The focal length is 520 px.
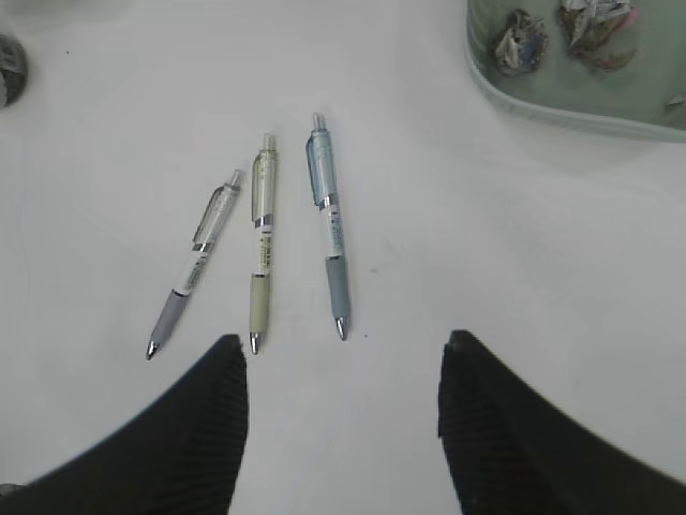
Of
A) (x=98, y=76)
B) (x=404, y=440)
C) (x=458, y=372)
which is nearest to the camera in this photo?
(x=458, y=372)

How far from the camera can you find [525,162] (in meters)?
0.324

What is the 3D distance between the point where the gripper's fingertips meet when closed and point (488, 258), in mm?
229

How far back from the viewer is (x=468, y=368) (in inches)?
3.84

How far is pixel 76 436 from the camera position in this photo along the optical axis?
402 mm

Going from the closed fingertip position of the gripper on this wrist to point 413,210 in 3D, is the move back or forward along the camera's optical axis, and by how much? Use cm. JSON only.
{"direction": "forward", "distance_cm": 21.8}

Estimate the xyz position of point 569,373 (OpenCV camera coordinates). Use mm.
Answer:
(137, 83, 324)

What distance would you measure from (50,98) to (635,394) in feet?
1.459

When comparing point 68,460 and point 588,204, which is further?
point 68,460

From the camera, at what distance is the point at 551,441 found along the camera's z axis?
0.247 feet

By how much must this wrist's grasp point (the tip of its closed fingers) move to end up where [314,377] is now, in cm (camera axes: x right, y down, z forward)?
(-2.0, 6.9, 23.7)

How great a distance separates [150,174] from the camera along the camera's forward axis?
1.240 ft

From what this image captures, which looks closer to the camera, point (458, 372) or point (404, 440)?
point (458, 372)

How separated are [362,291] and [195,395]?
0.263 m

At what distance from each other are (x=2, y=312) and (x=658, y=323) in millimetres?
462

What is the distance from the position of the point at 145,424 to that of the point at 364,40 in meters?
0.307

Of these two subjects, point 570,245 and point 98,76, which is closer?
point 570,245

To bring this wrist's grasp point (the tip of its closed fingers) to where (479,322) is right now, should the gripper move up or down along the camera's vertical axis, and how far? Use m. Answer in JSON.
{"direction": "down", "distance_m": 0.028}

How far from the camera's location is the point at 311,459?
14.23 inches

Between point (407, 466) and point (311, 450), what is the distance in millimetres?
66

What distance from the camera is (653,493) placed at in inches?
2.44

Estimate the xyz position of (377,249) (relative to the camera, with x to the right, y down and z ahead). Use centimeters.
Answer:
(2.1, 0.8, 34.5)

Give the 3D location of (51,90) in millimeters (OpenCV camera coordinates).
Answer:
(-217, -109, 393)

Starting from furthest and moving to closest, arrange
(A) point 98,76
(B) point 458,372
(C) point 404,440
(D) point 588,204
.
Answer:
(A) point 98,76, (C) point 404,440, (D) point 588,204, (B) point 458,372

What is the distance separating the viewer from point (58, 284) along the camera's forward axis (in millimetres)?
399

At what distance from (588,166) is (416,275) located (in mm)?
122

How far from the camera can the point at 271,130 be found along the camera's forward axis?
35.7 cm
